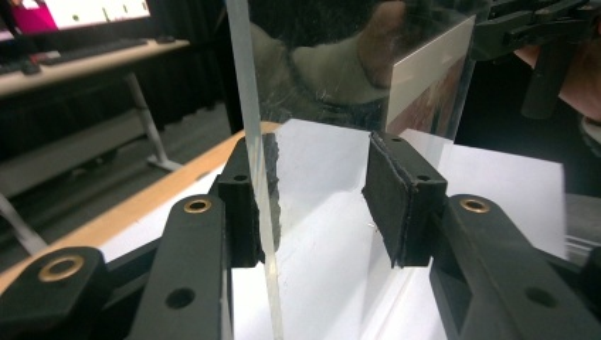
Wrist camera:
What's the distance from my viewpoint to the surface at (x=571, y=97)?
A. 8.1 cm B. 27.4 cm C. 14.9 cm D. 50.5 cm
B
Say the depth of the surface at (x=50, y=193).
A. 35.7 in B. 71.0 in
B
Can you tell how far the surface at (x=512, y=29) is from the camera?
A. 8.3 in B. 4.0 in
A
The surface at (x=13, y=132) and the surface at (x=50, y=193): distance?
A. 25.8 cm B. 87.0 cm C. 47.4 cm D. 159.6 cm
C
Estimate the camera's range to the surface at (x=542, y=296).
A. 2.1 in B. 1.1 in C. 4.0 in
A
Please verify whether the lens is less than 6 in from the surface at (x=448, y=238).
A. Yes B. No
A
